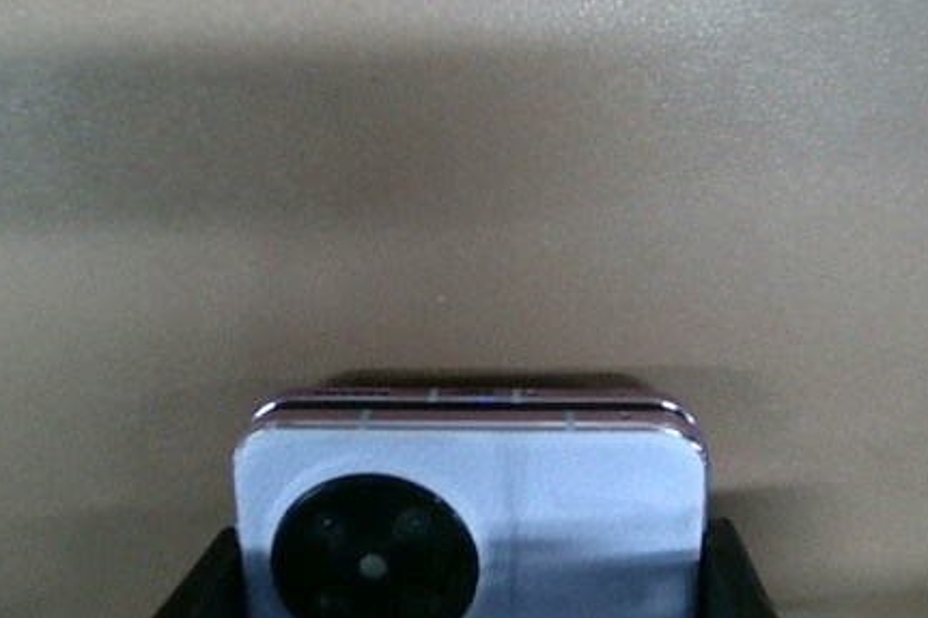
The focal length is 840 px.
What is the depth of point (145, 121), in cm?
13.5
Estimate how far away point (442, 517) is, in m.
0.123
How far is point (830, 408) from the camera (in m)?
0.149
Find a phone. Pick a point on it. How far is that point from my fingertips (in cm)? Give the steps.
Where the fingertips would meet: pixel (477, 548), depth ≈ 16.4 cm
Phone: pixel (472, 558), depth ≈ 12.4 cm
Forward = object depth - fingertip depth = 12.4 - 16.4 = -4.0 cm
Right of the fingertips ≈ 0.2 cm
Down from the fingertips ≈ -1.3 cm
Distance = √(forward² + right² + down²) = √((-4.0)² + 0.2² + (-1.3)²) = 4.2 cm
